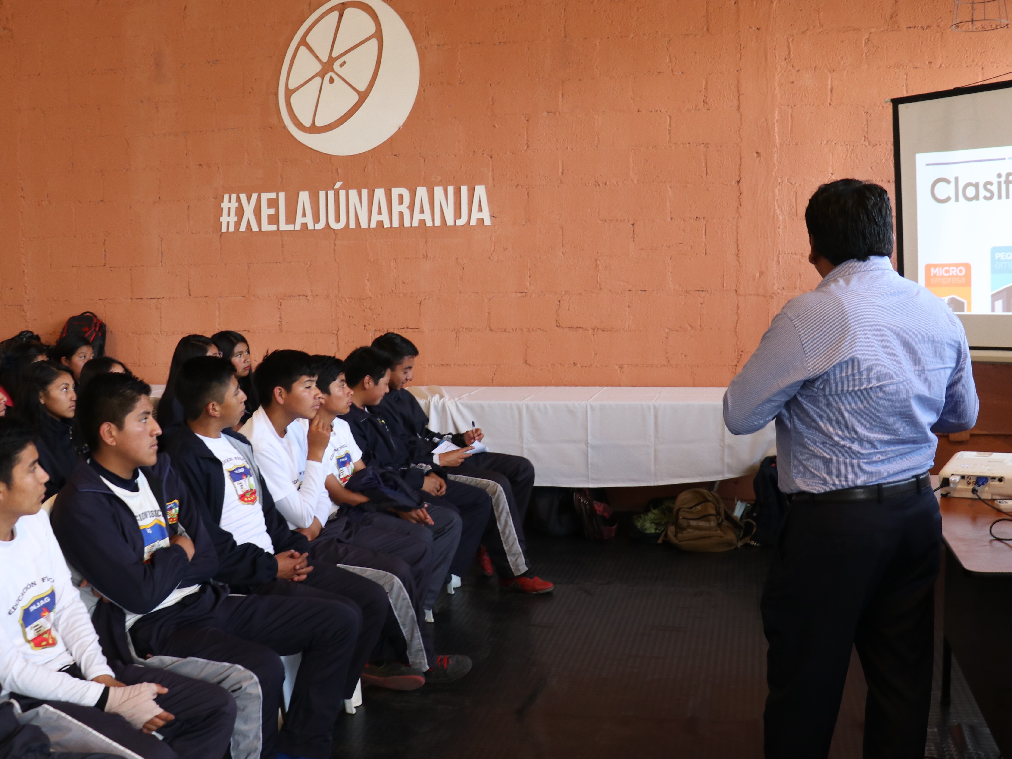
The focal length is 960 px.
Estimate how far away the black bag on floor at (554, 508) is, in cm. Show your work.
Endpoints: (528, 518), (579, 518)
True size ≈ 25.1 cm
Size in pixels = 579 - 528 = 51 px
Depth = focal length * true size / size in pixels = 960 * 25.1 / 51 = 472.5 cm
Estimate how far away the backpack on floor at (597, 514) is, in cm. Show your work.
Endpoints: (586, 488), (604, 539)
True size ≈ 26.4 cm
Size in pixels = sqrt((604 - 586)^2 + (539 - 488)^2) = 54 px
Depth = focal length * true size / size in pixels = 960 * 26.4 / 54 = 469.3 cm
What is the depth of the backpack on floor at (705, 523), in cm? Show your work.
Endpoints: (662, 535), (740, 535)
True size ≈ 36.5 cm
Size in pixels = 740 - 662 = 78 px
Depth = focal length * true size / size in pixels = 960 * 36.5 / 78 = 449.2 cm
